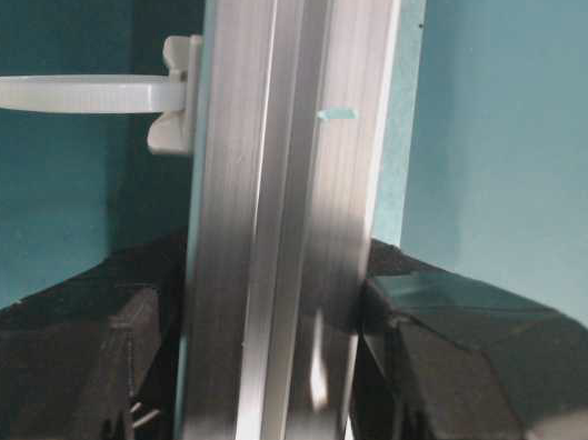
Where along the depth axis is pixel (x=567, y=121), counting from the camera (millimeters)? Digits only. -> 154
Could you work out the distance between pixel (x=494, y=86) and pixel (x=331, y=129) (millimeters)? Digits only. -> 58
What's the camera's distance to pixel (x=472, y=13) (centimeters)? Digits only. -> 15
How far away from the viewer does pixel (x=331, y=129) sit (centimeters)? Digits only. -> 11
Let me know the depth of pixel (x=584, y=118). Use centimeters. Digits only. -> 15
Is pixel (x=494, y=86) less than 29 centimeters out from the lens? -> Yes
